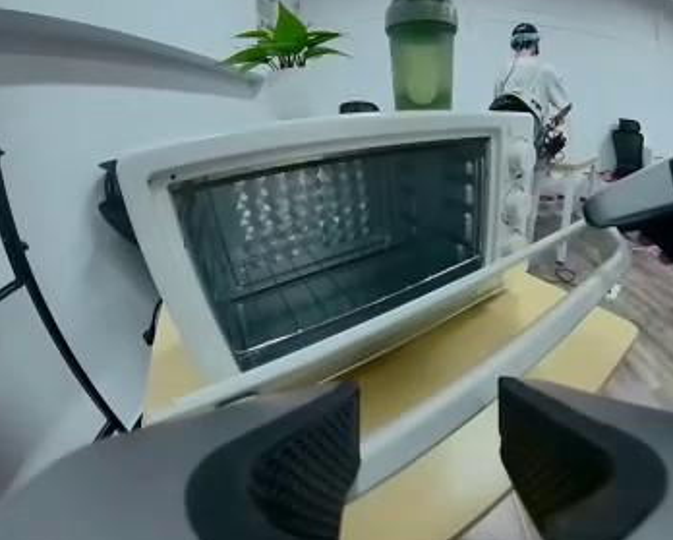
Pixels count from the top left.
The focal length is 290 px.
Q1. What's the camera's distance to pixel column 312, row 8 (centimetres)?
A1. 235.6 cm, roughly.

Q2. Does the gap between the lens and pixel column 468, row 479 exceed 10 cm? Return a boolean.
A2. True

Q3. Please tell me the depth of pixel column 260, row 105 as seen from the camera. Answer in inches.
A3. 90.2 in or so.

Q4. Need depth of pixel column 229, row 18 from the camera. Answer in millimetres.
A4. Looks like 1473 mm.

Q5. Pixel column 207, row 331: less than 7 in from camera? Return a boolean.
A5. False

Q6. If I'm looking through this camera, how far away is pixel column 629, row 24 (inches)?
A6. The camera is 58.8 in from pixel column 629, row 24.

